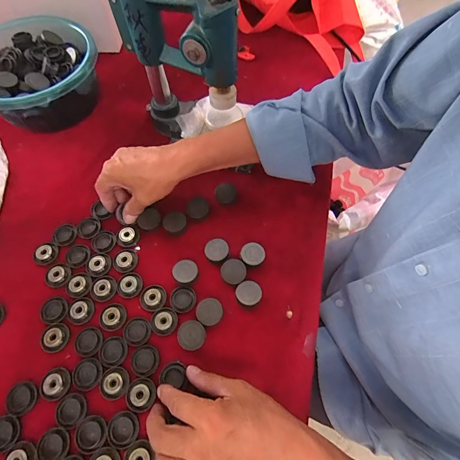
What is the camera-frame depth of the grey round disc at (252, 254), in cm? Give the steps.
Edge pixels: (239, 254), (265, 254)
True size across the view ≈ 3.6 cm
Size in the image = 265 - 239 = 26 px
Focal length ≈ 290 px
Distance from the camera = focal length × true size / size in the image = 290 × 3.6 / 26 = 40.2 cm
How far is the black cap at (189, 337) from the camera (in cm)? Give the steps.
Edge pixels: (191, 320), (191, 351)
True size across the view ≈ 3.8 cm
Size in the image = 351 - 320 = 31 px
Distance from the camera = focal length × true size / size in the image = 290 × 3.8 / 31 = 35.5 cm
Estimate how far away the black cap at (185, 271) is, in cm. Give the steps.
Edge pixels: (171, 271), (198, 271)
True size across the view ≈ 3.5 cm
Size in the image = 198 - 171 = 27 px
Distance from the camera = focal length × true size / size in the image = 290 × 3.5 / 27 = 37.6 cm
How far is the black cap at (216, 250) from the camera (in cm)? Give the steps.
Edge pixels: (203, 250), (229, 250)
True size across the view ≈ 3.5 cm
Size in the image = 229 - 203 = 26 px
Distance from the camera = focal length × true size / size in the image = 290 × 3.5 / 26 = 39.0 cm
